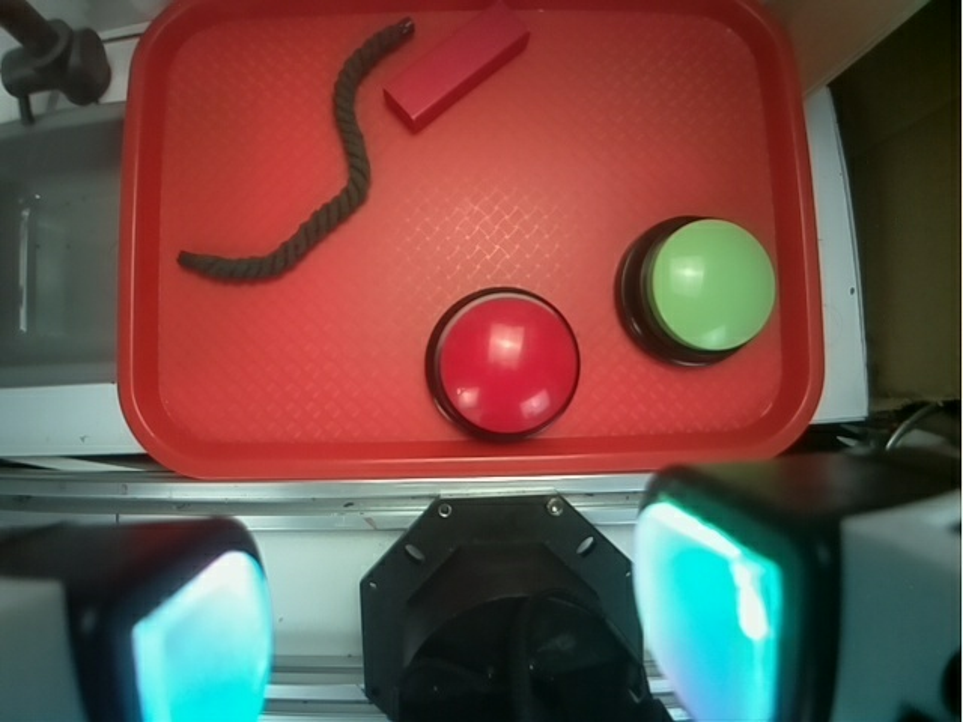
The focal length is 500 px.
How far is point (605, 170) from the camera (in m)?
0.300
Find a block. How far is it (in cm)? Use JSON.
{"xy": [455, 65], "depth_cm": 29.0}
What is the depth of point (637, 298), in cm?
27.7
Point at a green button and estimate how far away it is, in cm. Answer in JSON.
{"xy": [707, 283], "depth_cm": 26.2}
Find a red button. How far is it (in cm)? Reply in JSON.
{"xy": [501, 361], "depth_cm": 26.3}
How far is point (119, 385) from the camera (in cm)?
27.6
